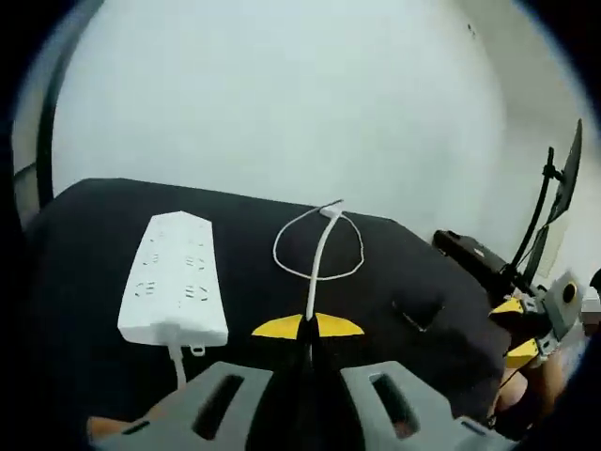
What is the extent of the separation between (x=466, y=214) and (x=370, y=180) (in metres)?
1.20

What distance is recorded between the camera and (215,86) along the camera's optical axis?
36.3 centimetres

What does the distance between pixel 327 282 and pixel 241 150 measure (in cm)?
39.0

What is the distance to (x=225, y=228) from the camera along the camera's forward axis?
34.3 cm

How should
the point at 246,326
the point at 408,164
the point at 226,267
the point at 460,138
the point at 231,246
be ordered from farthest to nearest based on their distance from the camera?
the point at 460,138, the point at 408,164, the point at 231,246, the point at 226,267, the point at 246,326

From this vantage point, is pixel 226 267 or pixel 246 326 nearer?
pixel 246 326

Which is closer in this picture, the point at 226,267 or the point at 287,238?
the point at 226,267

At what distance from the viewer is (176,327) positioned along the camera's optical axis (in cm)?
11.5

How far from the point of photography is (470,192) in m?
1.10

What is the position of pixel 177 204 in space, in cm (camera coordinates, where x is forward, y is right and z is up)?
(35.9, -27.0, 4.5)

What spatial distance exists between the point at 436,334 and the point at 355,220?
463mm

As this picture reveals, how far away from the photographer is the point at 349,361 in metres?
0.06

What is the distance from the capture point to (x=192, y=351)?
12.7 cm

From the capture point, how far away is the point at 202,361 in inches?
4.89

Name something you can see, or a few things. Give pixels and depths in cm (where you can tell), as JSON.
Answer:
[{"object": "thin white charging cable", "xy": [317, 268]}, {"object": "black counter", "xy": [94, 225]}, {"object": "white rectangular power strip", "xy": [175, 280], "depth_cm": 15.4}]

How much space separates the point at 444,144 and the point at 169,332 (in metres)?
1.16

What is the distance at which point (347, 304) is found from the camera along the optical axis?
25.8 cm

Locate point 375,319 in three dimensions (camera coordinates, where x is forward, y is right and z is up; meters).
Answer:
(0.242, 0.099, -0.131)
